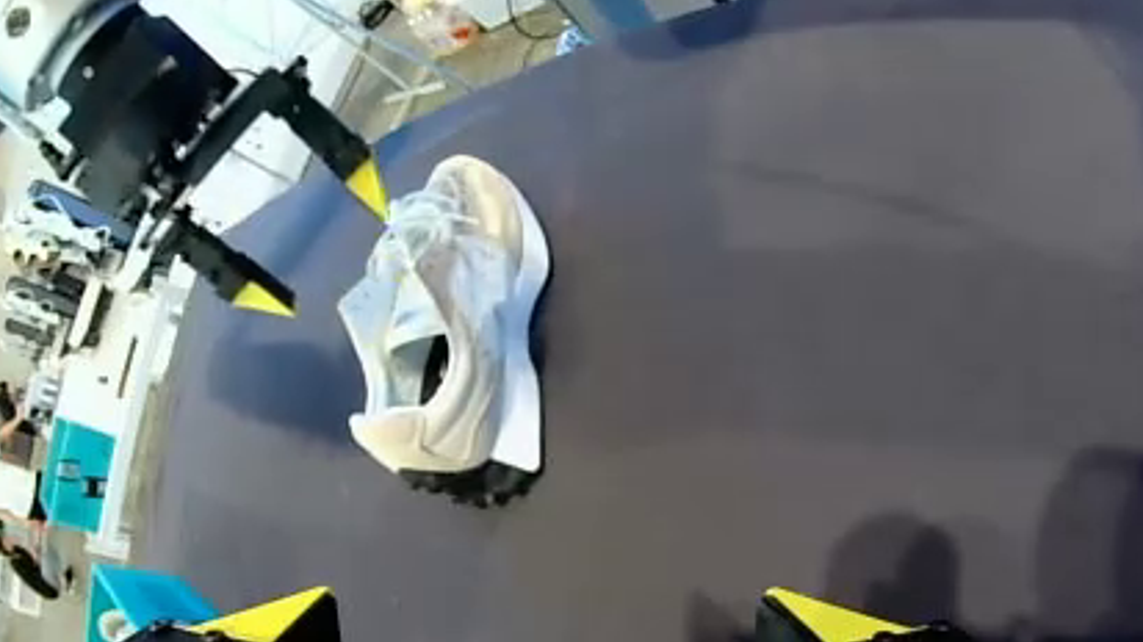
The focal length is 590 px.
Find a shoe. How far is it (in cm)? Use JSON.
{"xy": [435, 316], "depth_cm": 37.9}
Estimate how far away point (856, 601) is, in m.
0.255
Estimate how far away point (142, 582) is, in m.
0.605
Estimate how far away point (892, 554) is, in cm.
25.2
